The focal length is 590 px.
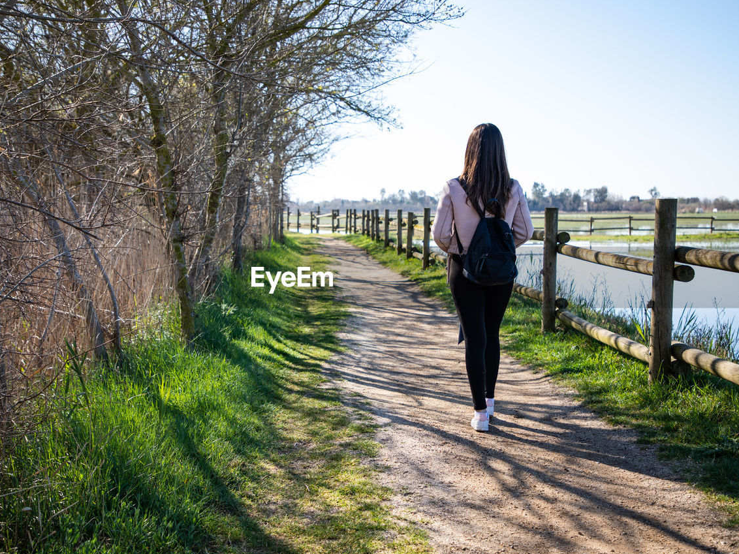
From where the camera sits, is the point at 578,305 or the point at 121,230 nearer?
the point at 121,230

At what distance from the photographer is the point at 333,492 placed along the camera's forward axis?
355 cm

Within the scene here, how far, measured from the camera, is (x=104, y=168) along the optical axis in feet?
18.4

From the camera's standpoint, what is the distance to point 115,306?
16.8ft

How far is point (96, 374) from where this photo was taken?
4.49 m

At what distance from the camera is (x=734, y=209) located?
67762 millimetres

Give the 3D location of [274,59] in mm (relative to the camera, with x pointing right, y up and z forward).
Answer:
(-909, 2084, 5598)

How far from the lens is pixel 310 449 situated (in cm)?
426

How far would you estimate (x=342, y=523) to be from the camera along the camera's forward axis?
10.4ft

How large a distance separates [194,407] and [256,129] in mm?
5280

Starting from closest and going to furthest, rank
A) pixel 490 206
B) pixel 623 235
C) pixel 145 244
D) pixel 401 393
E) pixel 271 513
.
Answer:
pixel 271 513 → pixel 490 206 → pixel 401 393 → pixel 145 244 → pixel 623 235

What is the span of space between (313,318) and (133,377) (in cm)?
502

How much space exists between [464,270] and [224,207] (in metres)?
6.32

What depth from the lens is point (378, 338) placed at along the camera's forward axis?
324 inches

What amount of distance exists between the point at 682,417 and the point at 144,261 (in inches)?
221

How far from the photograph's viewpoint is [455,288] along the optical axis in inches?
172

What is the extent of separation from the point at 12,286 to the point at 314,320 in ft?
21.6

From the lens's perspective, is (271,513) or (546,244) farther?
(546,244)

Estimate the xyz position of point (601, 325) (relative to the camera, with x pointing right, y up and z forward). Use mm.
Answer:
(2847, -594, 7281)

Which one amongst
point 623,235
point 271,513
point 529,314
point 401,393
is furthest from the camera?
point 623,235

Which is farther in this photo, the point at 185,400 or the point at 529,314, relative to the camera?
the point at 529,314

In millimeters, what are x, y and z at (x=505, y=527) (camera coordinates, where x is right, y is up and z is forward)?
(713, -1316, 3101)

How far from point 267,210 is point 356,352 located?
498 inches
